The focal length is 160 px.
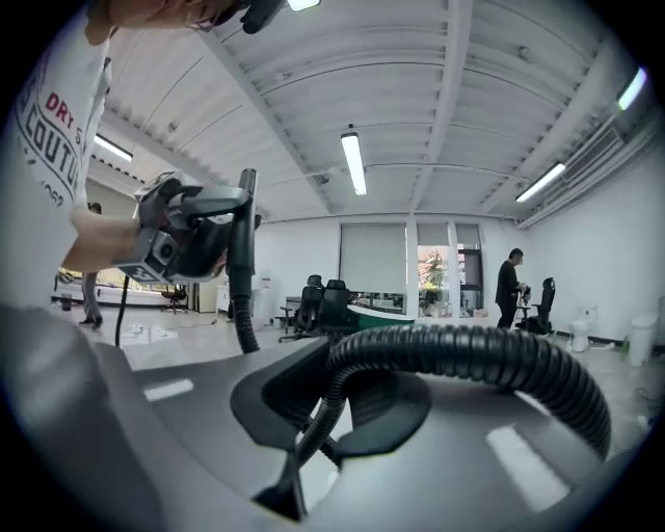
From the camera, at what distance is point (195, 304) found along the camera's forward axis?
323.1cm

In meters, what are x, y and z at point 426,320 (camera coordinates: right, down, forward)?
(1.802, 1.194, 2.813)

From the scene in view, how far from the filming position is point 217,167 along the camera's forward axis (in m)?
2.08

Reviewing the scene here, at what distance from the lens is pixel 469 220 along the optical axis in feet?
9.48

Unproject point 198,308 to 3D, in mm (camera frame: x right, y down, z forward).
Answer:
(-3663, 1223, 3230)

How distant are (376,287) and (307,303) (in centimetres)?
168.7

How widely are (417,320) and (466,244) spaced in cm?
205.9

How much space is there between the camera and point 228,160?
6.408 feet

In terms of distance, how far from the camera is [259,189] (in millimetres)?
2847

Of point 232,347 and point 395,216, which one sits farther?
point 395,216

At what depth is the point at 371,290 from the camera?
10.996ft

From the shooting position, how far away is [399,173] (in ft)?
7.41

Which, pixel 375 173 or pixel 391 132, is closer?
pixel 391 132

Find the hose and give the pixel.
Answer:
[473,360]

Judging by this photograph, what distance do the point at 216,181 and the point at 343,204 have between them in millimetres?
2707

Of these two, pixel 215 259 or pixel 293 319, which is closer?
pixel 215 259

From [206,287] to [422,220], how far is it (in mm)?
5767

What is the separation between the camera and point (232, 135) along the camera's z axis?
59.39 inches
